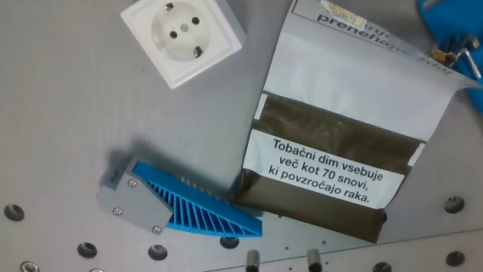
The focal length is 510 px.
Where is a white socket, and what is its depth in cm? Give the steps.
Pixel: (185, 25)
Edges: (145, 49), (225, 1)
Apparent span = √((225 − 145)² + (49 − 1)²) = 93 px
Actual span ≈ 6.6 cm
Distance from the camera = focal length × actual span / apparent span = 510 × 6.6 / 93 = 36.2 cm
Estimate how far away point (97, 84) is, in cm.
41.8
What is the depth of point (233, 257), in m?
0.497
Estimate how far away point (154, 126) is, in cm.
43.4
